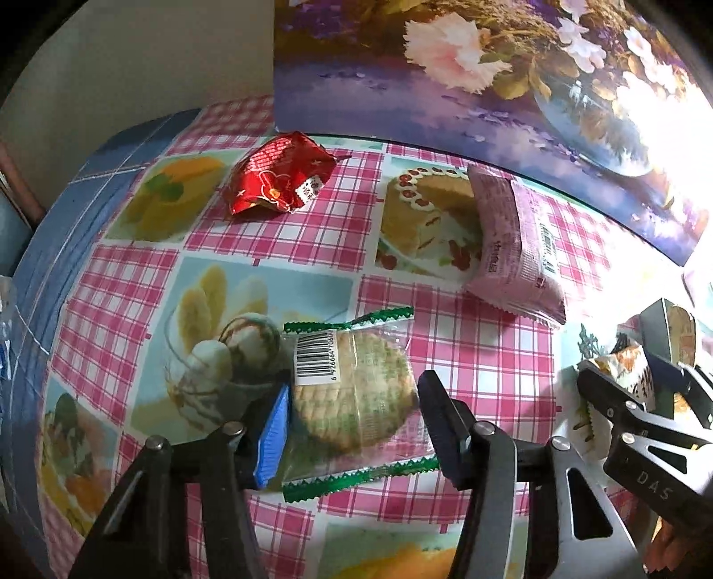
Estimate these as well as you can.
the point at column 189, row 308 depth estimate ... 0.139 meters
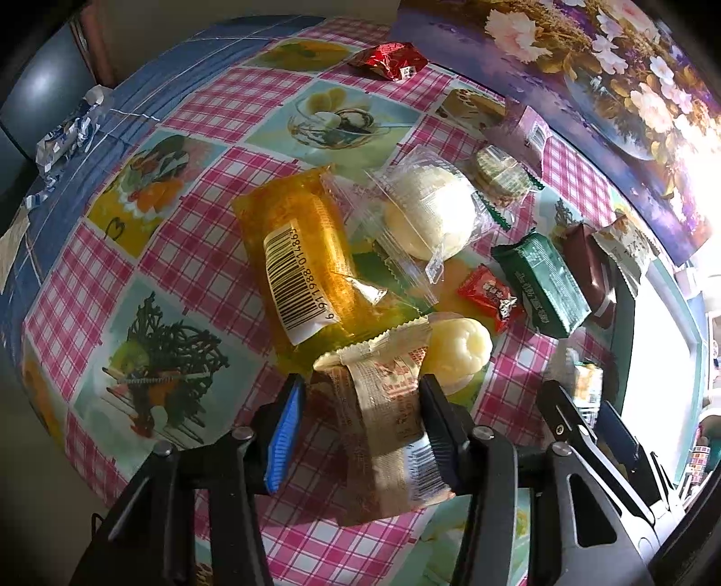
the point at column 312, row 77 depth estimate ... 0.211 meters
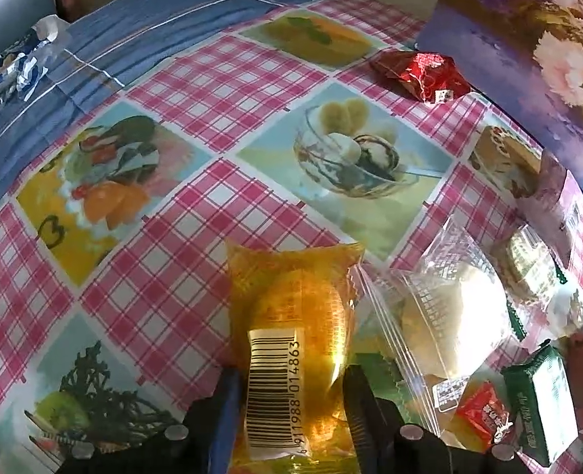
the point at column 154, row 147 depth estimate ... 0.195 meters
